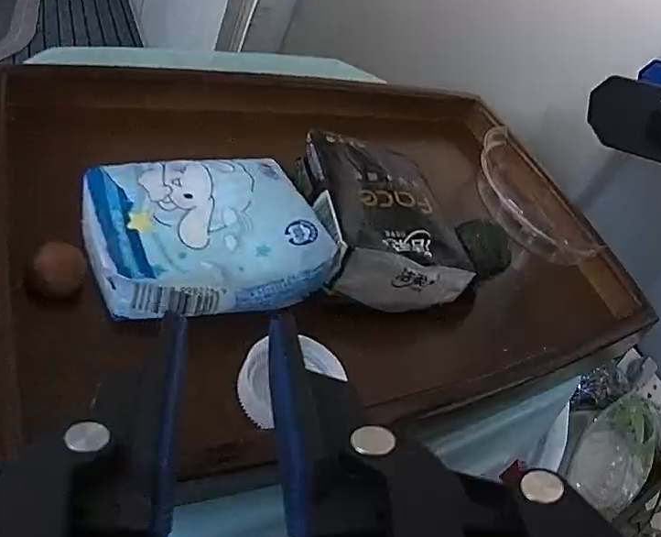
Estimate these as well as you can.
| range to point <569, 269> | 27 centimeters |
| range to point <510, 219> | 28 centimeters |
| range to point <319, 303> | 20 centimeters |
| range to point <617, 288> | 26 centimeters |
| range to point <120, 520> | 7 centimeters |
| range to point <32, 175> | 18 centimeters |
